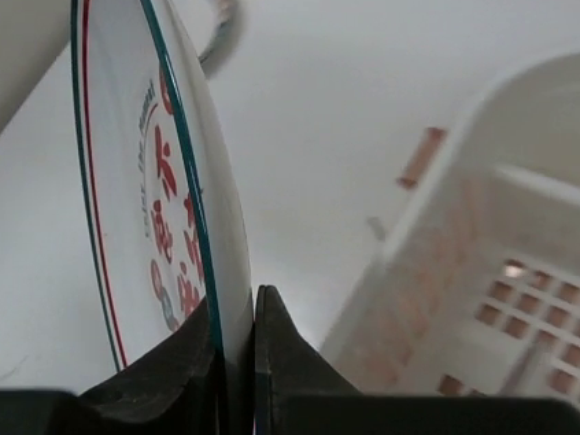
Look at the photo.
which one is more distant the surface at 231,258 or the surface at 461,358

the surface at 461,358

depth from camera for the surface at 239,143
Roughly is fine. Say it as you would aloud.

fifty-nine centimetres

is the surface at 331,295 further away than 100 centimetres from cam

no

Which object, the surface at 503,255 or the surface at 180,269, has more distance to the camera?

the surface at 503,255

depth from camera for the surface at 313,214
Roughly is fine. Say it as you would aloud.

fifty-three centimetres

